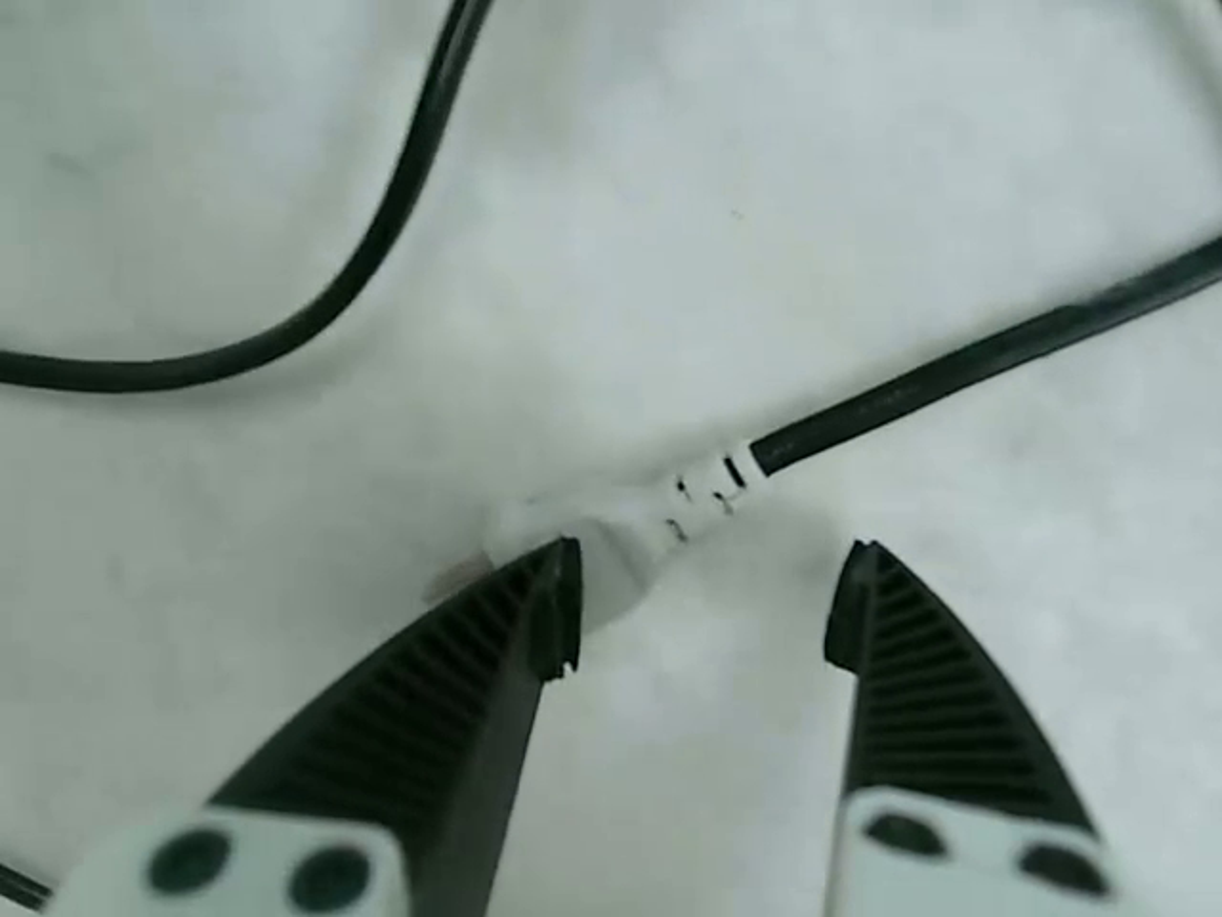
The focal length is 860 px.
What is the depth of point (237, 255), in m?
0.135
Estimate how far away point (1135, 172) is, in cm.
12.2
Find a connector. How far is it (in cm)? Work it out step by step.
Location: (631, 526)
Opposite edges: (586, 492), (618, 616)
Size in the image = √((618 - 586)² + (616 - 492)²) = 128 px
Physical size ≈ 2.3 cm
Depth = focal length · physical size / size in the image = 860 · 2.3 / 128 = 15.5 cm
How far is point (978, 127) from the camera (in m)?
0.121
